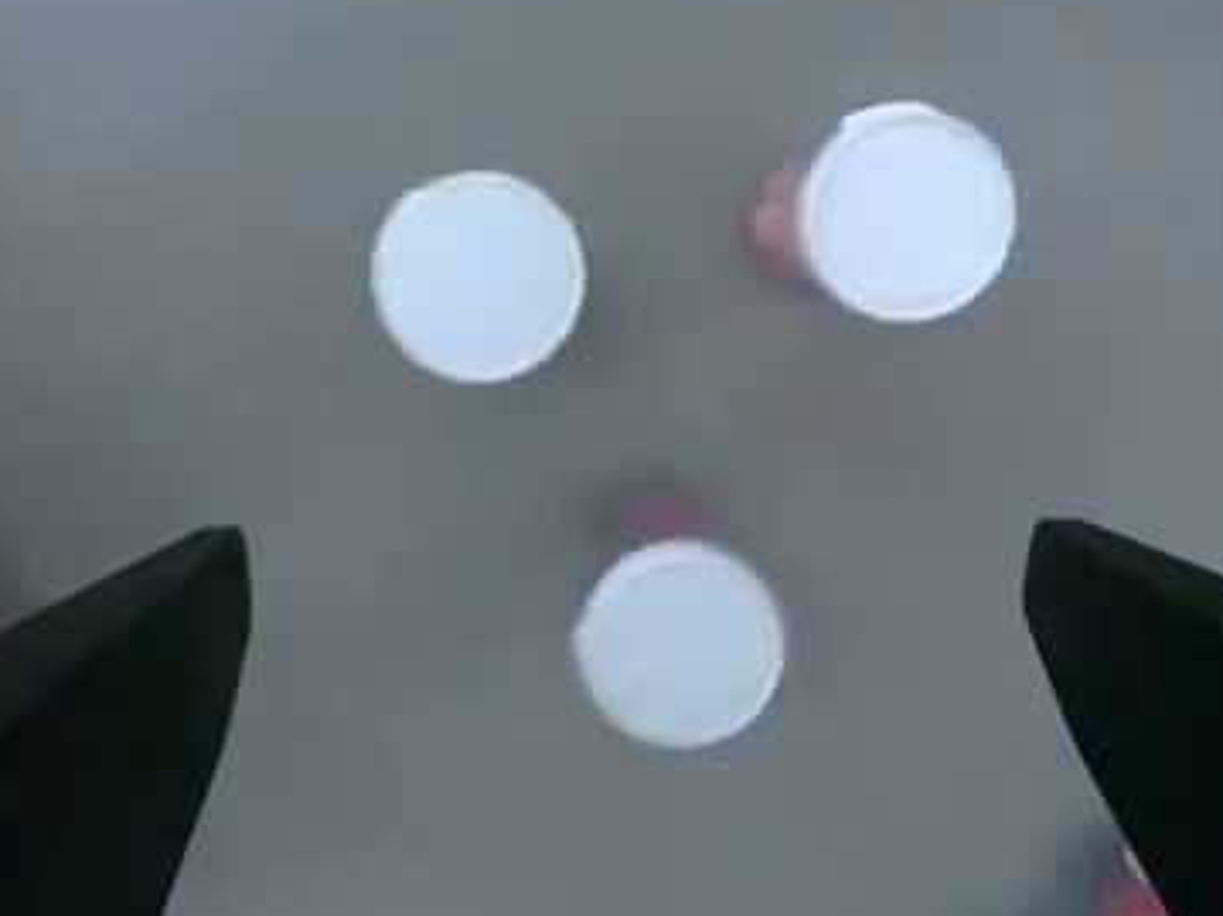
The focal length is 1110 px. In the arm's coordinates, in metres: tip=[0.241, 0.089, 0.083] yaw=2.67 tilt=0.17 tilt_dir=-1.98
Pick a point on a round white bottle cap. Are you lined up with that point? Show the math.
Round white bottle cap: at (911, 212)
Where the gripper would land: (625, 409)
Offset right in the picture ≈ 0.032 m
Offset up in the picture ≈ 0.036 m
Picture right, in the arm's axes = (cos(yaw), sin(yaw)) = (cos(2.67), sin(2.67)) = (-0.891, 0.454)
Picture up, in the arm's axes = (-sin(yaw), cos(yaw)) = (-0.454, -0.891)
Move = offset right × picture right + offset up × picture up = 0.032 × (-0.891, 0.454) + 0.036 × (-0.454, -0.891) = (-0.045, -0.018) m
Goal = tip + move = (0.241, 0.089) + (-0.045, -0.018) = (0.196, 0.071) m
Length of the move = √((-0.045)² + (-0.018)²) = 0.048 m
Lined up (within 0.02 m)? 0.048 ≥ 0.02, so no
